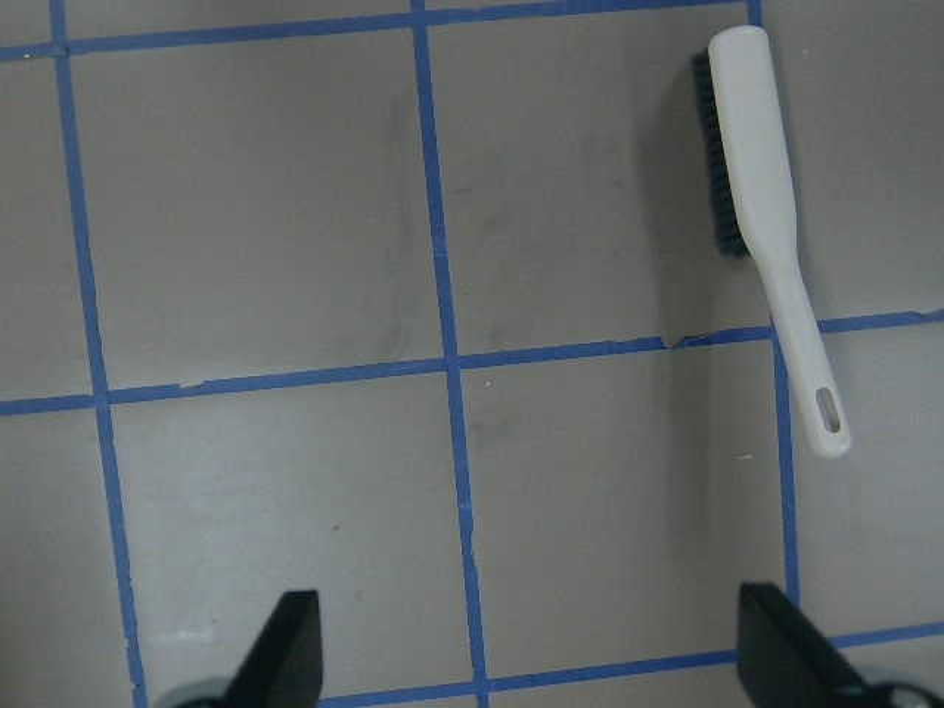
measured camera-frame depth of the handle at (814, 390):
0.42m.
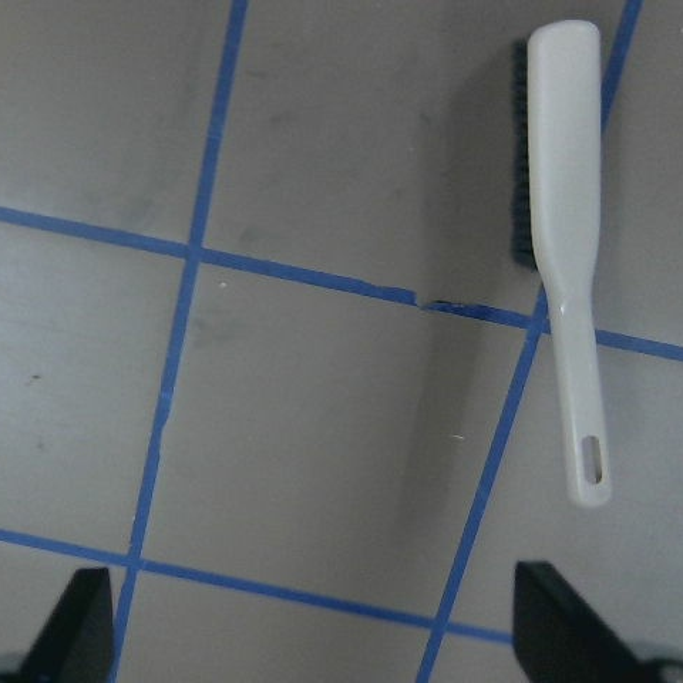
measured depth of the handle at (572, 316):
0.39m.
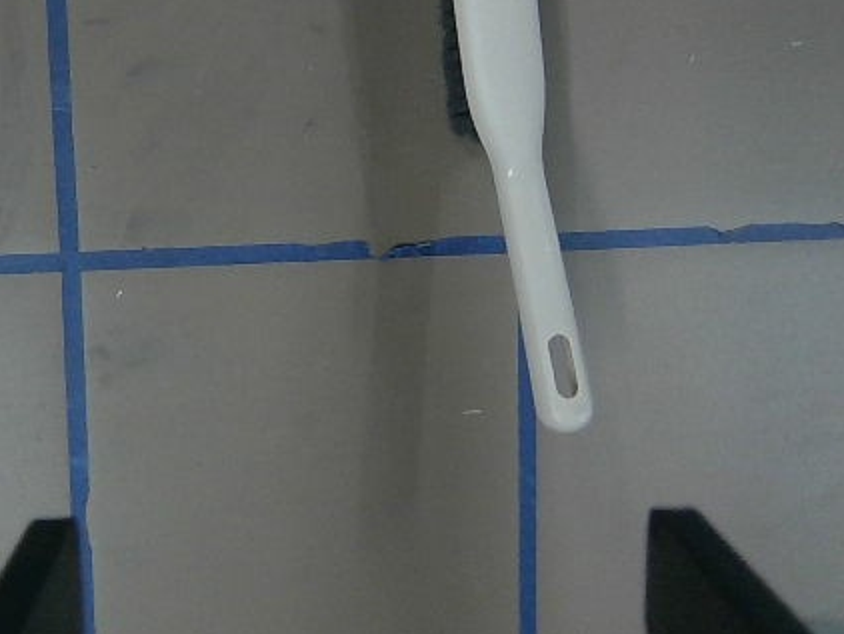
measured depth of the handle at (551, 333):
0.41m.
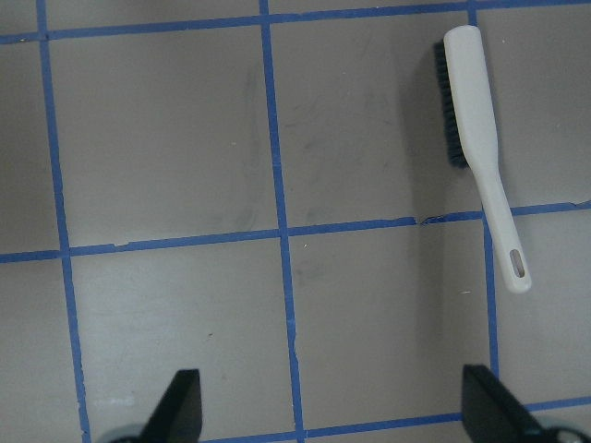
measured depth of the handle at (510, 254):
0.42m.
